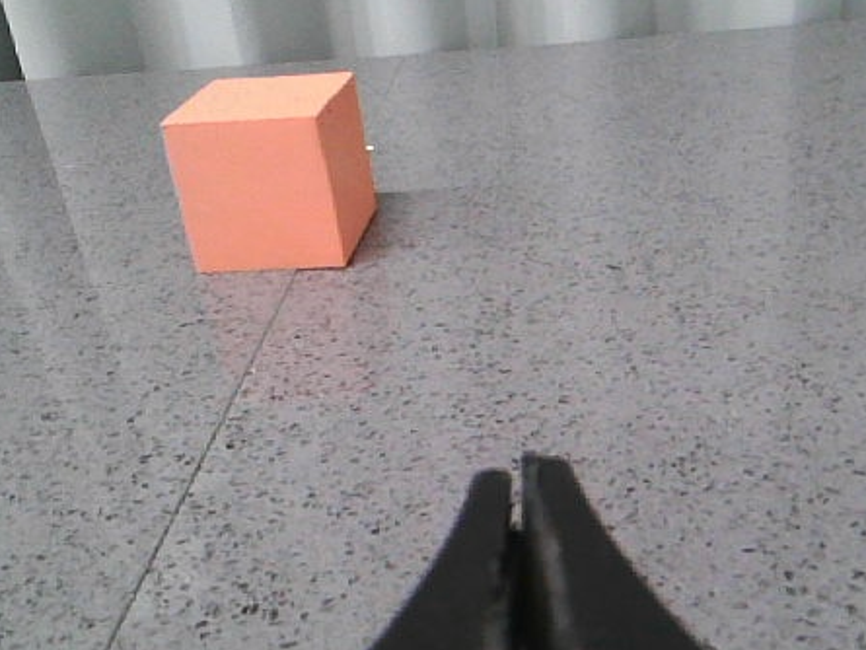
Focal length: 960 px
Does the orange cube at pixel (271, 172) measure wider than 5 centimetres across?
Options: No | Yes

Yes

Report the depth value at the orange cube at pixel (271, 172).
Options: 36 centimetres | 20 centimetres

36 centimetres

